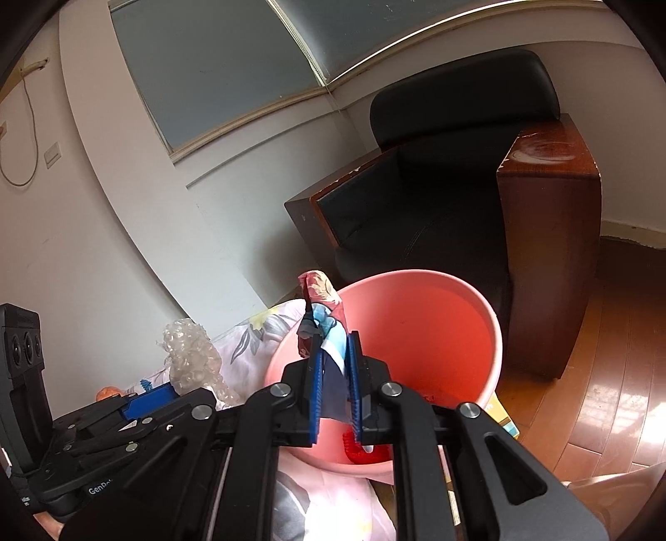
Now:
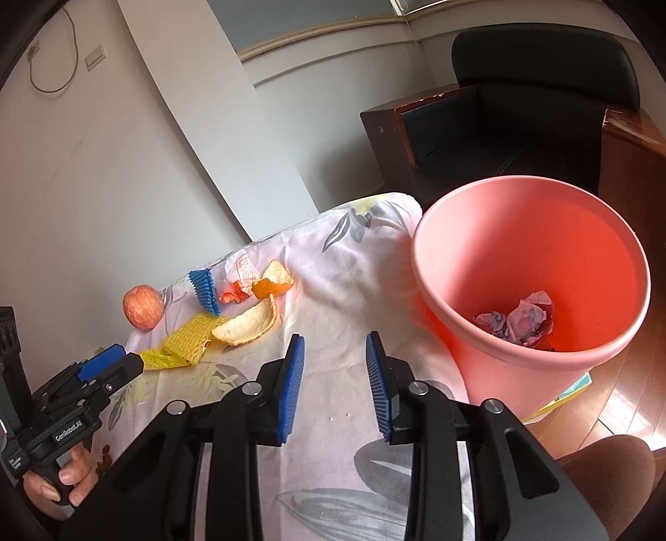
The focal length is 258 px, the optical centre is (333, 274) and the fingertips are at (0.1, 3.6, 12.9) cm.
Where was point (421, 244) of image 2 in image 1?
[276, 363]
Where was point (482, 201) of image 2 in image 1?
[358, 301]
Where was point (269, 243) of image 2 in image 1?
[195, 355]
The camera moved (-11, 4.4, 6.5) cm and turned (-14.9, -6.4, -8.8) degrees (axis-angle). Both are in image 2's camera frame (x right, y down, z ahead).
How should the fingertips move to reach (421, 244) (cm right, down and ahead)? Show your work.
In image 1: (276, 363)
Lens distortion: too large to triangulate
Estimated depth ≈ 20.1 cm
Right of the camera ≈ 7.2 cm
Down from the camera ≈ -2.4 cm
From the fingertips = (right, down, depth) − fingertips = (7.2, -2.4, 20.1) − (0.1, 3.6, 12.9) = (7.1, -6.0, 7.2) cm
Would the fingertips close on that exact spot? no
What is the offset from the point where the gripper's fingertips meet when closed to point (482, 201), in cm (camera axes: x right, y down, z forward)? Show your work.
In image 1: (358, 301)
Lens distortion: too large to triangulate
Estimated depth ≈ 23.8 cm
Right of the camera ≈ 16.2 cm
Down from the camera ≈ -7.9 cm
From the fingertips = (right, down, depth) − fingertips = (16.2, -7.9, 23.8) − (0.1, 3.6, 12.9) = (16.1, -11.5, 10.9) cm
Would the fingertips close on that exact spot? no
